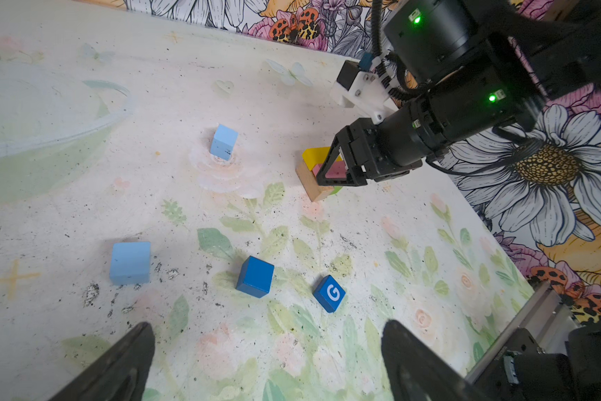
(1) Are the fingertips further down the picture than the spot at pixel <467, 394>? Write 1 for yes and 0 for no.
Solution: 0.
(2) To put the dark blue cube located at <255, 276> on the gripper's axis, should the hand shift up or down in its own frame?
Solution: Down.
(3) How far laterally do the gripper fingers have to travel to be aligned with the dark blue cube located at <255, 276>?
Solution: Left by 1.3 cm.
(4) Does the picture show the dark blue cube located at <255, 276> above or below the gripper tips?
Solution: Above.
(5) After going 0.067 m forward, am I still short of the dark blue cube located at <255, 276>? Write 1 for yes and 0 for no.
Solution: 1
